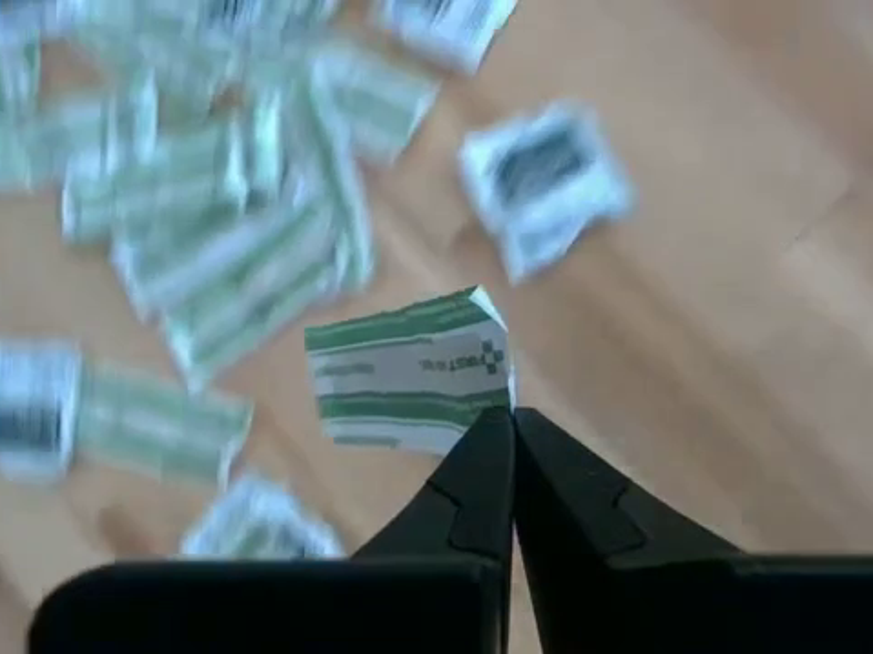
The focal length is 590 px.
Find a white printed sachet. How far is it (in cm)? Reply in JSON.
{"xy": [31, 381], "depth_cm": 25.1}
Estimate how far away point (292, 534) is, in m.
0.223
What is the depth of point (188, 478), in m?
0.235
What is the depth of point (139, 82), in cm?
25.6
